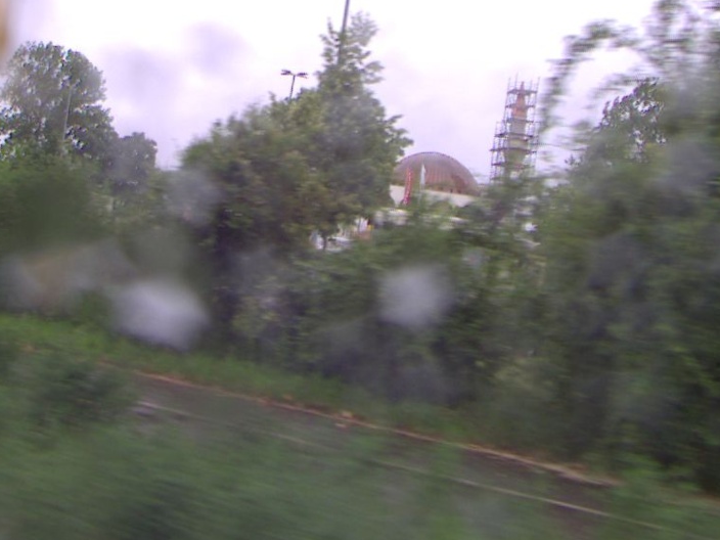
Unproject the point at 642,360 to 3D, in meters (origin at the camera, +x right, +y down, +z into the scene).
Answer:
(2.14, 0.67, 7.92)

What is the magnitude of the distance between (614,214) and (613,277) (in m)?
0.62

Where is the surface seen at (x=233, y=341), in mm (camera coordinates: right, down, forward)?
(-1717, 914, 13476)

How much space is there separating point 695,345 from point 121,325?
24.9 feet

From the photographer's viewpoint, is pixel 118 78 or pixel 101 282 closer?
pixel 118 78

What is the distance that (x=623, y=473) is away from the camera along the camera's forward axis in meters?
9.00

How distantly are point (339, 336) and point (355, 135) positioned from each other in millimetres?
10103

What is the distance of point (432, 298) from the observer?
11.3 meters

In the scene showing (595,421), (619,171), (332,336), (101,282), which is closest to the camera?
(619,171)

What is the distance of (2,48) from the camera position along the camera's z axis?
12.4 ft

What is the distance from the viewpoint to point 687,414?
317 inches

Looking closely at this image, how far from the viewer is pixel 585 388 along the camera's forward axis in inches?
373

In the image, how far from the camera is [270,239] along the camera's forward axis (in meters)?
12.8

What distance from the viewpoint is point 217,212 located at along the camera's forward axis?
12.1 metres

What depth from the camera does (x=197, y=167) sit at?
12240 mm

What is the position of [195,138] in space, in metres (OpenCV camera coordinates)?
(-2.12, -1.62, 12.76)

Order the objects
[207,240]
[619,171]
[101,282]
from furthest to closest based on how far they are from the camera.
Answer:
[101,282], [207,240], [619,171]

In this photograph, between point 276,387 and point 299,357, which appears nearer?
point 276,387

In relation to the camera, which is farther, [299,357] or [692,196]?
[299,357]

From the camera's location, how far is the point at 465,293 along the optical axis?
37.1 feet

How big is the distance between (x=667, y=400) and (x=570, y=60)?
2.65 metres

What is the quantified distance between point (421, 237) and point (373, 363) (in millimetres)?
1473

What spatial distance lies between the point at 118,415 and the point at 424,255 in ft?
18.1
